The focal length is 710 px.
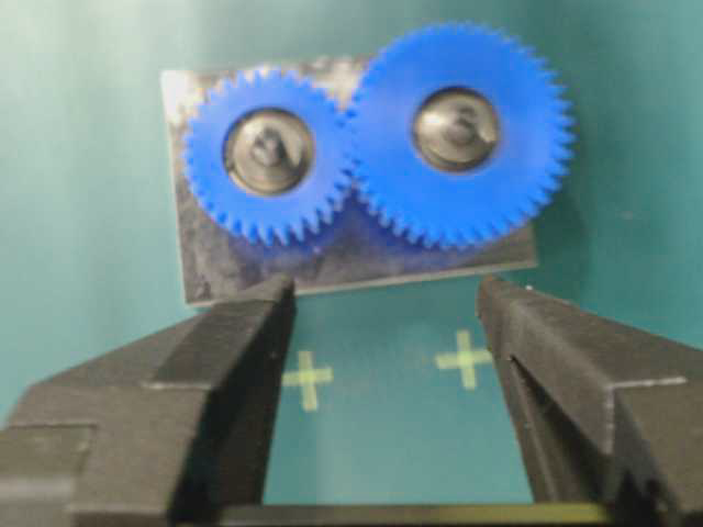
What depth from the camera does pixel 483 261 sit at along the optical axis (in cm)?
31.9

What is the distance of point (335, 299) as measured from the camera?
0.33 meters

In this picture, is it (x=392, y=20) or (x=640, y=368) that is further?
(x=392, y=20)

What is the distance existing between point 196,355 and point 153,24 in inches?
11.13

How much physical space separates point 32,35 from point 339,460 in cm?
25.3

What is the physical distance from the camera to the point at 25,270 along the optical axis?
0.34m

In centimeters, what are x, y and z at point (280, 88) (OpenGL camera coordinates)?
(-2.5, 7.1, -27.2)

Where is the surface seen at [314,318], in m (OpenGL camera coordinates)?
(-0.015, -0.021, -0.330)

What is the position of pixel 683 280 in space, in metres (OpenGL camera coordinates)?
(0.159, -0.003, -0.336)

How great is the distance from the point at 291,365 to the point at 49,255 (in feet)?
0.41

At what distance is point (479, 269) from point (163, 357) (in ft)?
0.76

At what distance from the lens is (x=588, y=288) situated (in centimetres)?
33.6

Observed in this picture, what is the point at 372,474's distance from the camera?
31.5cm

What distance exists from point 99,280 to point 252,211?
0.10 m

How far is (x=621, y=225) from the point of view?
1.109 ft

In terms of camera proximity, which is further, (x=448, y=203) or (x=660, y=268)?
(x=660, y=268)

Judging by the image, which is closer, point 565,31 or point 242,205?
point 242,205

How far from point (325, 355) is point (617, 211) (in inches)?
6.07

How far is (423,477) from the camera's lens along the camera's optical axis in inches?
12.51

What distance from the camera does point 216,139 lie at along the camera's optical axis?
0.894ft

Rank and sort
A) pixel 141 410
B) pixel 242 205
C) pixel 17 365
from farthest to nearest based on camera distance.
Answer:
pixel 17 365
pixel 242 205
pixel 141 410

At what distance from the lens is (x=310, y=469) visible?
1.034ft

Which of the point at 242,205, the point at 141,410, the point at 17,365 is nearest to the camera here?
the point at 141,410
